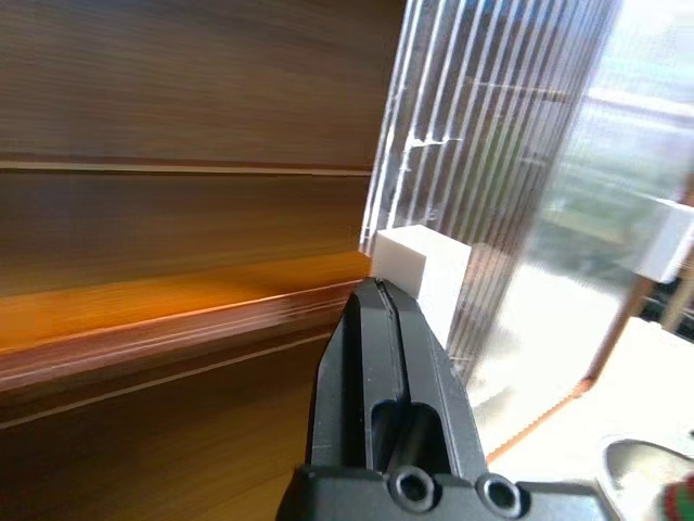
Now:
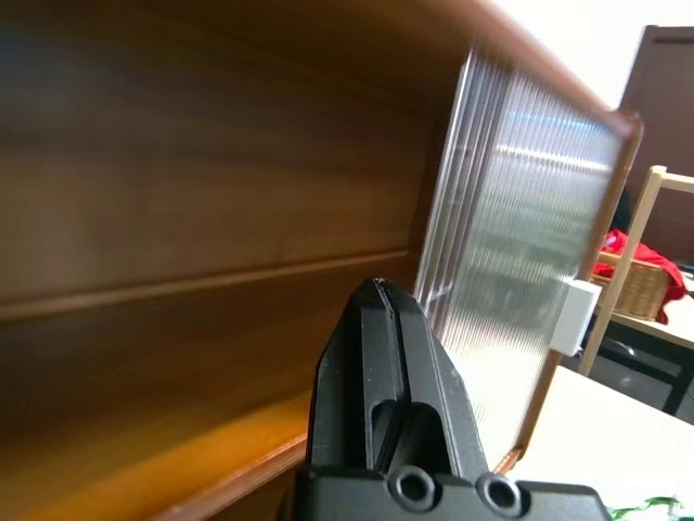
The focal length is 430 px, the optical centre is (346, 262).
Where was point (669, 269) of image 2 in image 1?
out of view
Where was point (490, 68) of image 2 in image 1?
out of view
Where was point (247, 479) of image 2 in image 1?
hidden
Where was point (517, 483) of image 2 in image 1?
on the gripper
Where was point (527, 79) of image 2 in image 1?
out of view
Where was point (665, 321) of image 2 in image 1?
out of view
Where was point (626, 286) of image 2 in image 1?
out of view
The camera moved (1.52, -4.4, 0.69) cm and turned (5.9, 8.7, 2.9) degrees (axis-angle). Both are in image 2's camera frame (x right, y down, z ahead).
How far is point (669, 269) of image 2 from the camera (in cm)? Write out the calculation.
Match in image 1: out of view, so can't triangulate
Depth by eye ≈ 105.0 cm
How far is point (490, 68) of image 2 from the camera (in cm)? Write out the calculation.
Match in image 1: out of view, so can't triangulate
Depth by eye ≈ 13.9 cm
